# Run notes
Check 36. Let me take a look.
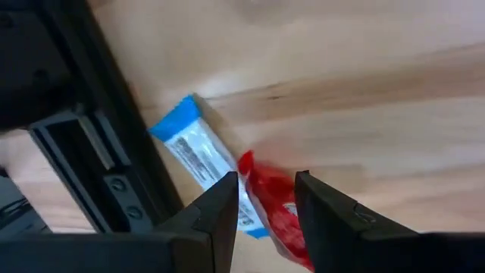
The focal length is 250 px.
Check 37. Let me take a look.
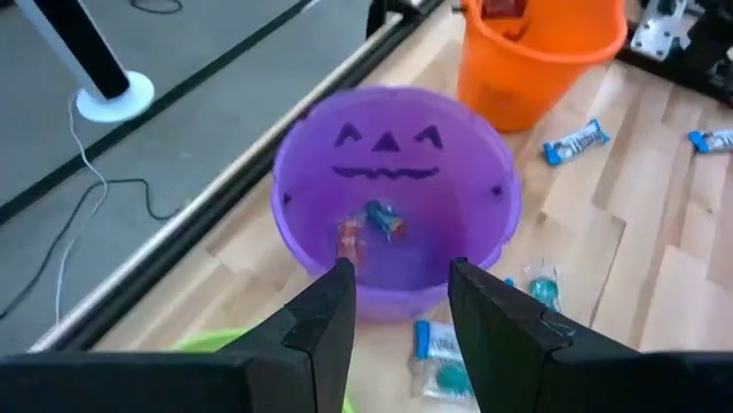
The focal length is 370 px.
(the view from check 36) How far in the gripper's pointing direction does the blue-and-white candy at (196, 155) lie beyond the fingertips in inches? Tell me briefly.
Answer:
Approximately 1.2 inches.
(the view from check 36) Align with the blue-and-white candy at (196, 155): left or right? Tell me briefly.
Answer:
Left, I think.
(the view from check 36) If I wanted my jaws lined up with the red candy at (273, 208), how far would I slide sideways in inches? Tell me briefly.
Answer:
Around 0.2 inches right.
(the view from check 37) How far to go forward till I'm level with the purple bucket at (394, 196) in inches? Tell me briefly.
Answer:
It's 10.8 inches.
